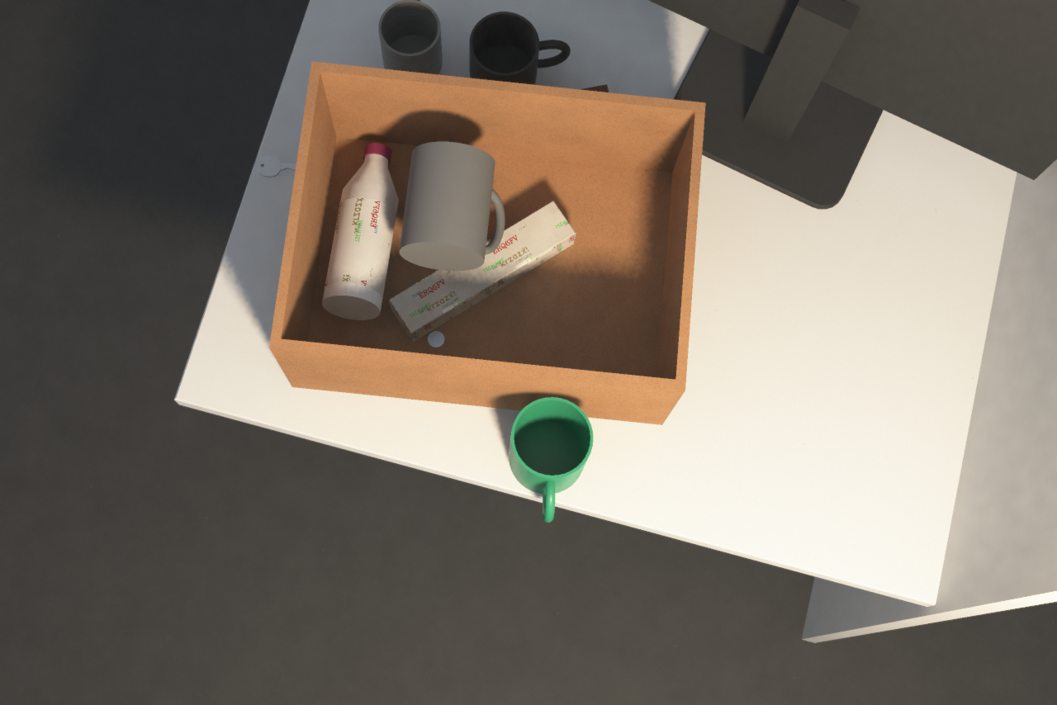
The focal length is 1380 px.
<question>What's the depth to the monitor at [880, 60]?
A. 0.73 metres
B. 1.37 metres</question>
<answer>B</answer>
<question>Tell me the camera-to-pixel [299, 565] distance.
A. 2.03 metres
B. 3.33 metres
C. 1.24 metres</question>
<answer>A</answer>
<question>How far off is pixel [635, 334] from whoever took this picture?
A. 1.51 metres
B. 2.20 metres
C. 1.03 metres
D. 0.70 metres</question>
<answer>A</answer>
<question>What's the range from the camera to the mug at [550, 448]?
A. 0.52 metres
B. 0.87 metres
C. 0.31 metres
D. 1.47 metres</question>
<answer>D</answer>
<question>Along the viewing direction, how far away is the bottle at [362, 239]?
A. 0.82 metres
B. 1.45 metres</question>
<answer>B</answer>
